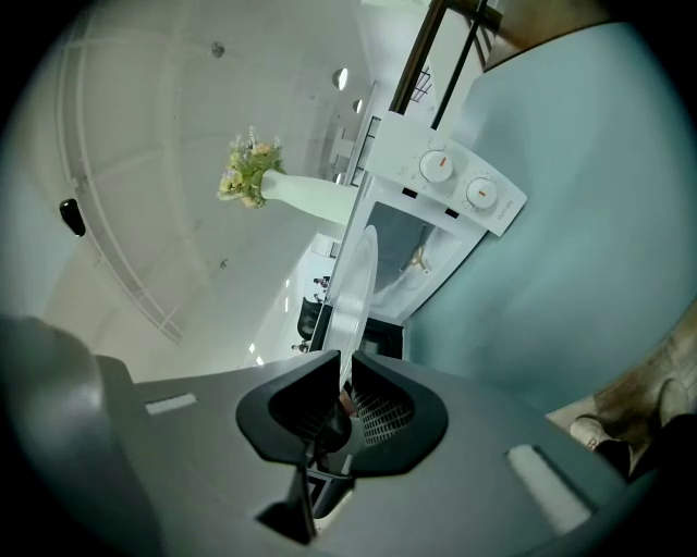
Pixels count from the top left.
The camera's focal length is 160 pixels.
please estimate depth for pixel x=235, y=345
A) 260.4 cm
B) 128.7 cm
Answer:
A
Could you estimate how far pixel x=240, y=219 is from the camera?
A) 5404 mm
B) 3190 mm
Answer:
B
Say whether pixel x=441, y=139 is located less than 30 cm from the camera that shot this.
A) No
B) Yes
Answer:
B
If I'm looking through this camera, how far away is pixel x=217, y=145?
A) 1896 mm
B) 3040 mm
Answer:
A
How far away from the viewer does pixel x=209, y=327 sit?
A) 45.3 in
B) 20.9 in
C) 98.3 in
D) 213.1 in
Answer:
C
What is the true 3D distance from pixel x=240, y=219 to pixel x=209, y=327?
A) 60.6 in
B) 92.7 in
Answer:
B
